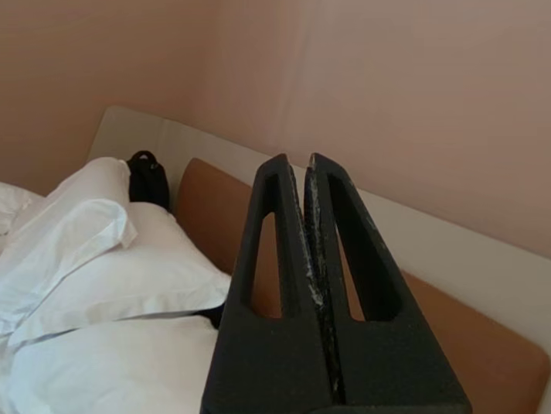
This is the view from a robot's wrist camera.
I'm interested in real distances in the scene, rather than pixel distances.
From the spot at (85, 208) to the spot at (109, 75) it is one hundred fifty-six centimetres.
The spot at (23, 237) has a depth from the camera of one hundred thirty-four centimetres.
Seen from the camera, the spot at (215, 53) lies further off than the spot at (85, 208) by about one hundred twenty-five centimetres.
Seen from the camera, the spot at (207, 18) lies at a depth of two hundred sixty-four centimetres.
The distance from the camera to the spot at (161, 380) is seventy-seven centimetres.
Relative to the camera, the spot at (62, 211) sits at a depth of one hundred twenty-four centimetres.
